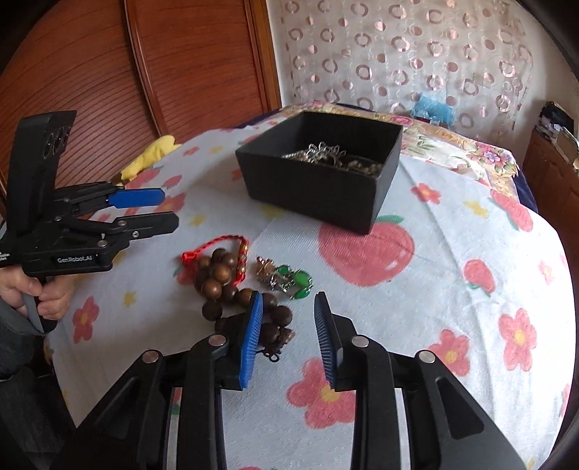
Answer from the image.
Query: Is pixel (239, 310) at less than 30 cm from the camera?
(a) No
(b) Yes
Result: b
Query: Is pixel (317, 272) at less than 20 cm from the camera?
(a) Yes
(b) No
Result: a
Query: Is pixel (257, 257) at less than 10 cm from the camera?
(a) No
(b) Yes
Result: a
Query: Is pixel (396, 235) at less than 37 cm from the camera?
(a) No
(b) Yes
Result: b
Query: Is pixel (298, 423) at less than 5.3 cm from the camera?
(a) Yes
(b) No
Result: b
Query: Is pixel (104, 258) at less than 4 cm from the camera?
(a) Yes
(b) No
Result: b
